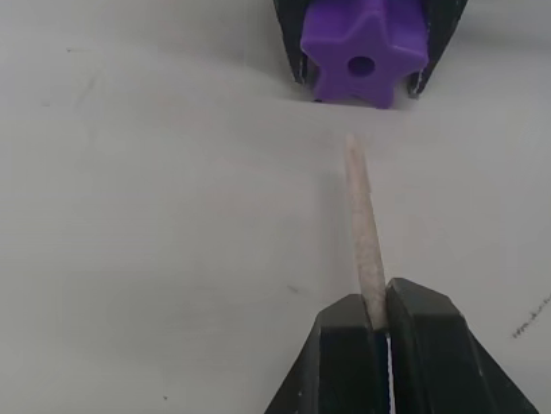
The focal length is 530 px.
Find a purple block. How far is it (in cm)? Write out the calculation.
Position in the image: (364, 24)
Edge pixels: (304, 28), (425, 22)
Size in the image = √((425 - 304)² + (28 - 22)²) = 121 px
Physical size ≈ 3.1 cm
Distance from the camera = focal length × physical size / size in the image = 530 × 3.1 / 121 = 13.6 cm
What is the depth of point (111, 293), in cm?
11.8
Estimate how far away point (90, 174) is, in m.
0.132
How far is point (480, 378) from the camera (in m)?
0.068
